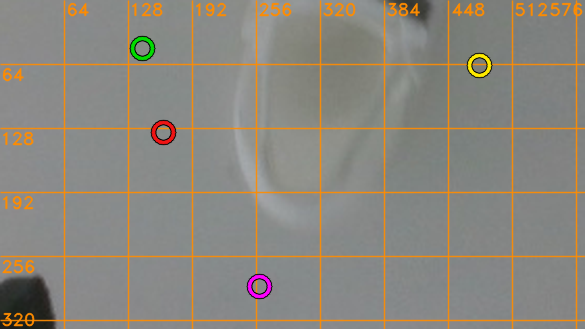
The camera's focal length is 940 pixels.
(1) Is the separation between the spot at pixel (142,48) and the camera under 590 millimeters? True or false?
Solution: true
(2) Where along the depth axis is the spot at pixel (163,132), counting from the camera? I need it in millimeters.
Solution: 270 millimeters
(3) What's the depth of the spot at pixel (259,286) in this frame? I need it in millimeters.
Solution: 274 millimeters
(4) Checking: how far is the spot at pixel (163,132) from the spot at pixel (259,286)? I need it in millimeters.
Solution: 52 millimeters
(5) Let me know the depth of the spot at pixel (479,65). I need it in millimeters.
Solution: 252 millimeters
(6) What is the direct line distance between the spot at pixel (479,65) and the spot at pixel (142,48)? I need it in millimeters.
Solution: 94 millimeters
